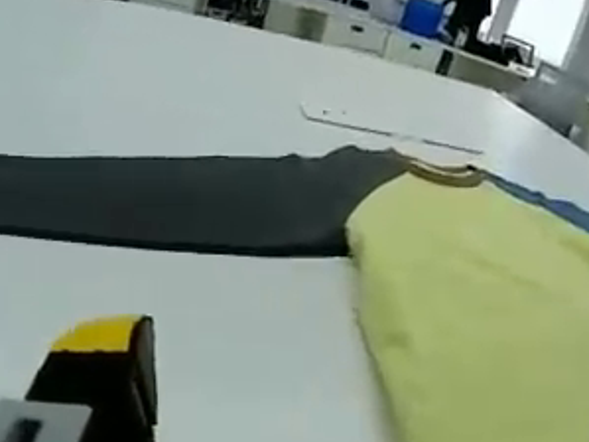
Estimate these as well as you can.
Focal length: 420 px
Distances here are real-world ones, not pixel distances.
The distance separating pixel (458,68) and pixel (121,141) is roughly 111.3 inches.
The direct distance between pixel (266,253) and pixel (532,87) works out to 116.8 inches.
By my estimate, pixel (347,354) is 9.0 inches from the camera.
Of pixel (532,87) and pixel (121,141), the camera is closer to pixel (121,141).
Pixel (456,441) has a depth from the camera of 7.2 inches.
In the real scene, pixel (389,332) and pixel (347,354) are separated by 1.2 inches, point to point.
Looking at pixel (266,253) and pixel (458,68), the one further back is pixel (458,68).
